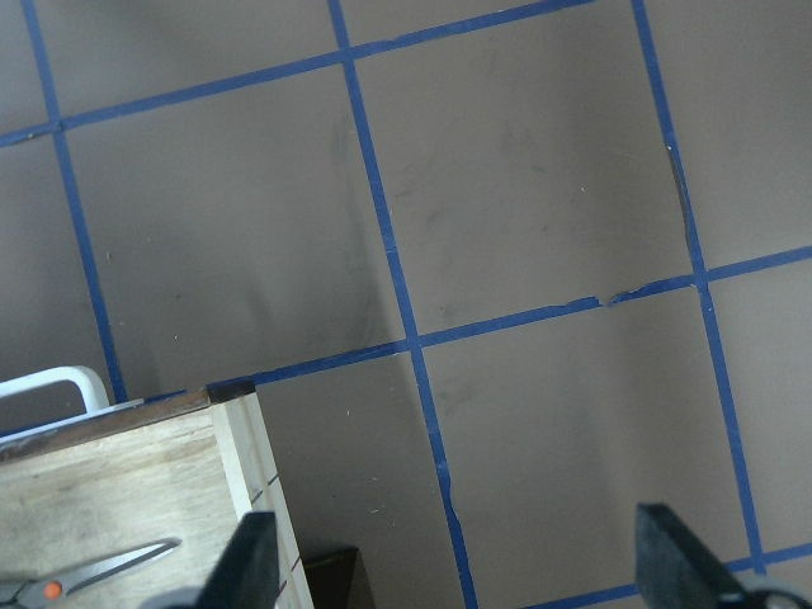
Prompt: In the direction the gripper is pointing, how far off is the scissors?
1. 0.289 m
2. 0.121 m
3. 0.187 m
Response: 3

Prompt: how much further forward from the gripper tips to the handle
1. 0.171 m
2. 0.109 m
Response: 1

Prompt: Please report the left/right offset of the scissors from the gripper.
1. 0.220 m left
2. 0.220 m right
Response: 1

